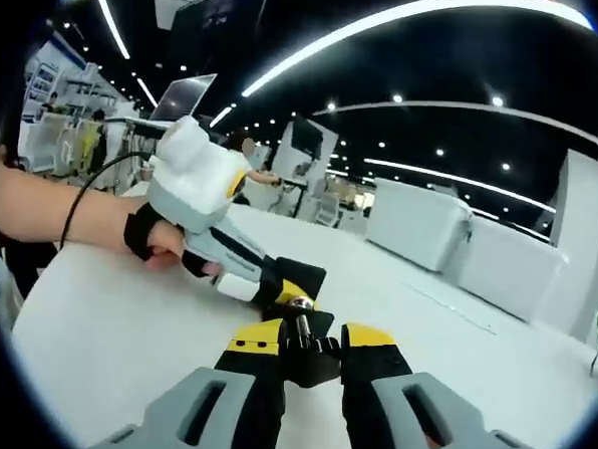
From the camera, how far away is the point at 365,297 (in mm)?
296

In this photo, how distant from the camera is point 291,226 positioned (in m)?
0.643

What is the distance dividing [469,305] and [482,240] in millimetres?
252

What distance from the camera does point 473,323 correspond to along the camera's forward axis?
0.892 ft

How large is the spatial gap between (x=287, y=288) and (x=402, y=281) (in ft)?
1.213

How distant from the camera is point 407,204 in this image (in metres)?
0.743

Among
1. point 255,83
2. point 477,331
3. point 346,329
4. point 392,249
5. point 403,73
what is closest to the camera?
point 346,329

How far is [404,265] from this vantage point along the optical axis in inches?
24.86

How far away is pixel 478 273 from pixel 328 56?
3230mm

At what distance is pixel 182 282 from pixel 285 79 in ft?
13.606

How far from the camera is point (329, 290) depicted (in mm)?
284

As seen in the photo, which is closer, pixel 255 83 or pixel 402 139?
pixel 255 83

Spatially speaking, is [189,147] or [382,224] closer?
[189,147]

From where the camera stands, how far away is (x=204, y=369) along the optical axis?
5.7cm

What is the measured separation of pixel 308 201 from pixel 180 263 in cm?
320.2

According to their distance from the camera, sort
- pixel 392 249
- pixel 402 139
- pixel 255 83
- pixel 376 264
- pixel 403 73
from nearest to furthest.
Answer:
pixel 376 264
pixel 392 249
pixel 403 73
pixel 255 83
pixel 402 139

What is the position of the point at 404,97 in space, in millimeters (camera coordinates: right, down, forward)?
(1625, -1997, 2583)

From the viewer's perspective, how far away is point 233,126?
453.3 cm

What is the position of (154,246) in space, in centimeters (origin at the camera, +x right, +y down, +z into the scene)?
(-12.3, 1.9, 14.7)

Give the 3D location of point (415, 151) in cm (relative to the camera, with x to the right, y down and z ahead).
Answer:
(255.2, -162.2, 395.0)

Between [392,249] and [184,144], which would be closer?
[184,144]

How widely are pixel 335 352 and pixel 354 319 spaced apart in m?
0.141

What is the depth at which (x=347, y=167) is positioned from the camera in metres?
4.840
